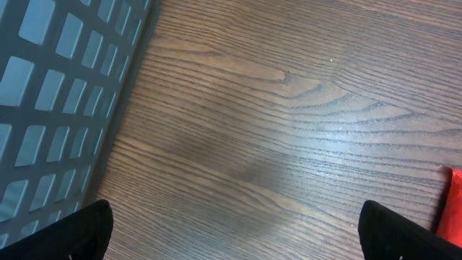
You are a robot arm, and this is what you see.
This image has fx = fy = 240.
Q: What move in the plane perpendicular to the gripper's axis makes the tool tip face the long orange-ended packet @ (450,226) head-on? Answer in cm.
A: Right by 20.4 cm and down by 10.3 cm.
Q: how far in front of the tool tip is the long orange-ended packet @ (450,226), along the approach
Answer in cm.
A: 8.5 cm.
